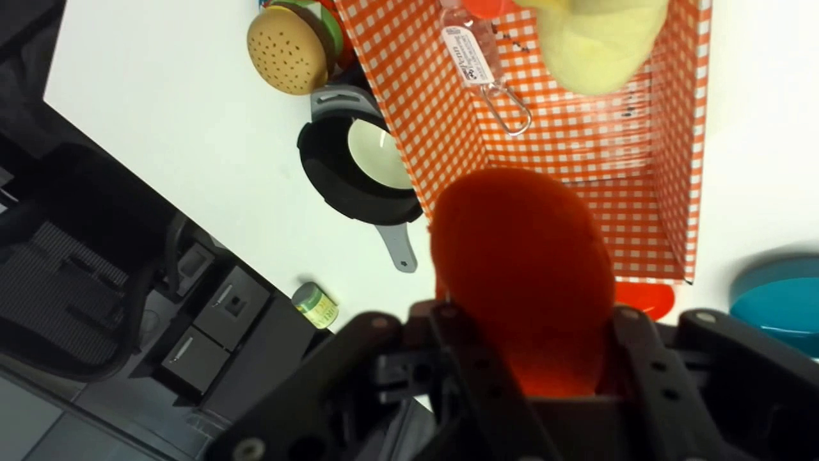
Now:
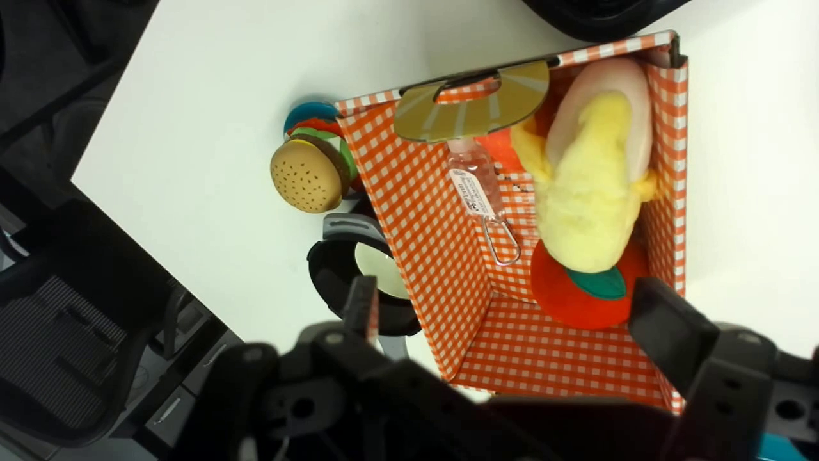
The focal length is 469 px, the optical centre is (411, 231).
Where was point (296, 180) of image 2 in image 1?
[276, 53]
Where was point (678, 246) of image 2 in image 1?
[701, 59]
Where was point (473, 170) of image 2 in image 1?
[469, 26]
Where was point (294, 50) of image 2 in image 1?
out of view
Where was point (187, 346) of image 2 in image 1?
[194, 288]
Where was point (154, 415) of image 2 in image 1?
[169, 354]
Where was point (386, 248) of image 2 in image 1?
[379, 121]
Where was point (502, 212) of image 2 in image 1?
[502, 78]
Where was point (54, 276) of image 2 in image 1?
[47, 221]
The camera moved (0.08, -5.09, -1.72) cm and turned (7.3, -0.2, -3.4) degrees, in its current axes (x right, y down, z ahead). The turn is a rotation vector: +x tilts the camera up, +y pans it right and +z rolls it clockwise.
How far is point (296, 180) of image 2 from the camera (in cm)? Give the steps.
Same point in image 1: (276, 53)
Lens distortion: small
With the camera's turn undone = (276, 53) rotated by (-7.3, 0.2, 3.4) degrees = (292, 111)
Parallax in y = 111 - 180 = -69 px
Pixels from centre = 111 - 231 = -120 px
Depth = (focal length · move down - pixels from centre · move ahead) / parallax = (469 · (-5.09) - (-120) · (-1.72)) / (-69) = (-2387.21 - 206.4) / (-69) = -2593.61 / (-69) = 37.6 cm
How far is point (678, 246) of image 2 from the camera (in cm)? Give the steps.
Same point in image 1: (701, 59)
Lens distortion: small
With the camera's turn undone = (701, 59) rotated by (-7.3, 0.2, 3.4) degrees = (701, 140)
Parallax in y = 140 - 246 = -106 px
Pixels from centre = 140 - 231 = -91 px
Depth = (focal length · move down - pixels from centre · move ahead) / parallax = (469 · (-5.09) - (-91) · (-1.72)) / (-106) = (-2387.21 - 156.52) / (-106) = -2543.73 / (-106) = 24.0 cm
